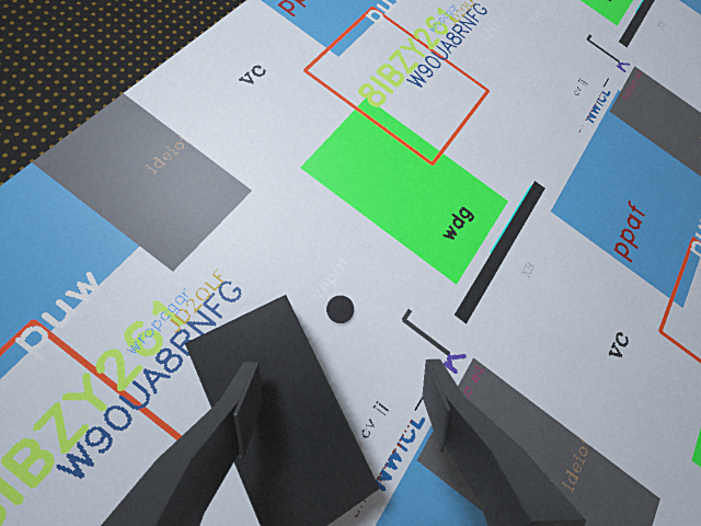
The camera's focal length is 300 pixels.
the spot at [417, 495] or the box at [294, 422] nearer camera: the box at [294, 422]
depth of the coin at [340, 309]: 20 centimeters
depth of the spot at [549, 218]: 24 centimeters
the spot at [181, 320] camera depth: 18 centimeters
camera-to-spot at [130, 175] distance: 20 centimeters
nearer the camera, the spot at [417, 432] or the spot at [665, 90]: the spot at [417, 432]
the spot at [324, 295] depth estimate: 20 centimeters
